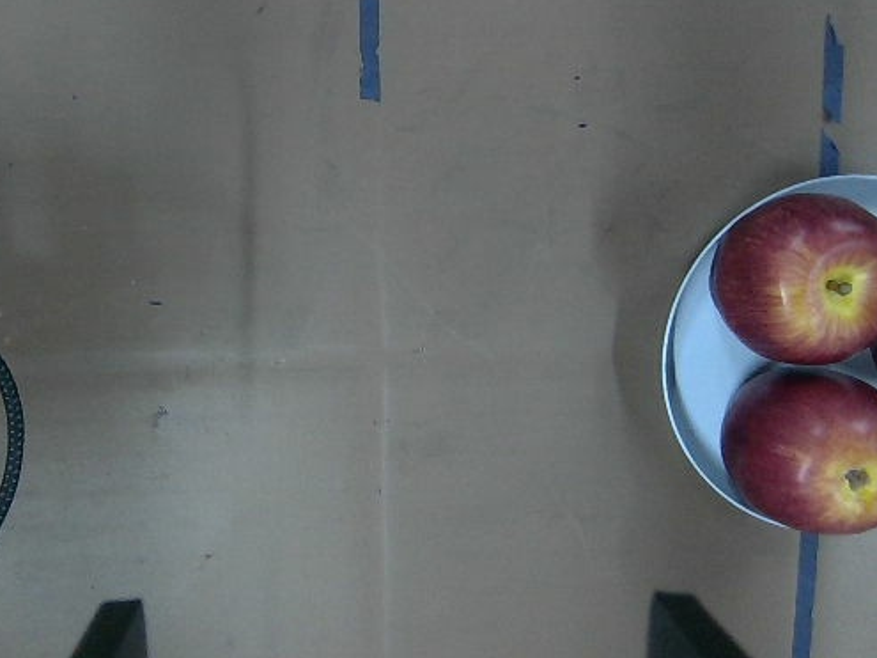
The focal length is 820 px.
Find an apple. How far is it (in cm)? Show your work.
Position in the image: (801, 275)
Edges: (802, 194), (802, 364)
Size in the image = 364 - 194 = 170 px
Actual size ≈ 7.7 cm
Distance from the camera = focal length * actual size / size in the image = 820 * 7.7 / 170 = 37.1 cm
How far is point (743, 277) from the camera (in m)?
0.376
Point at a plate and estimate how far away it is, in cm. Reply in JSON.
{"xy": [707, 362], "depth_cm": 42.6}
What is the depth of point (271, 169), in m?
0.425
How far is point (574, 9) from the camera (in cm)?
41.4
